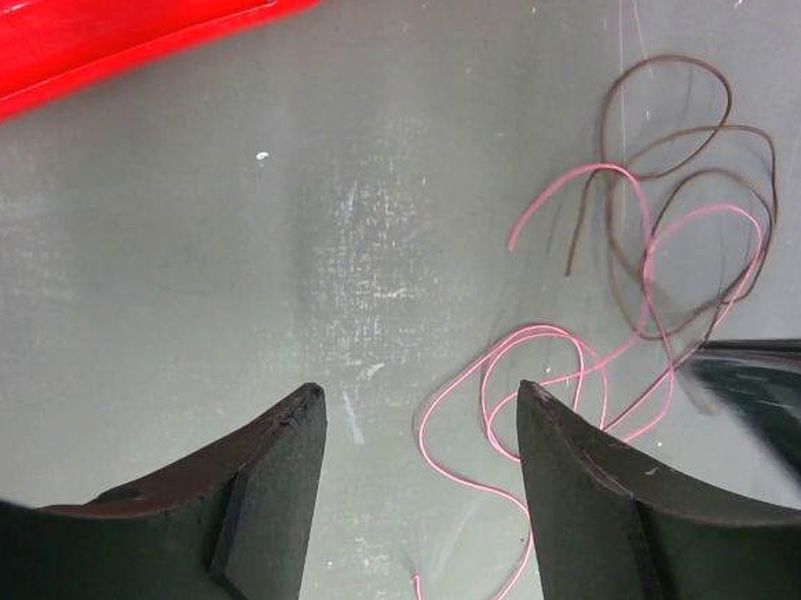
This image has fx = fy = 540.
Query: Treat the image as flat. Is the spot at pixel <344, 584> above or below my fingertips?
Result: below
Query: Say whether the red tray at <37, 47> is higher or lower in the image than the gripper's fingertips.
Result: higher
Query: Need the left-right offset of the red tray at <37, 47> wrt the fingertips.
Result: 0.089 m left
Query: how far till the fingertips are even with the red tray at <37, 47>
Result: about 0.046 m
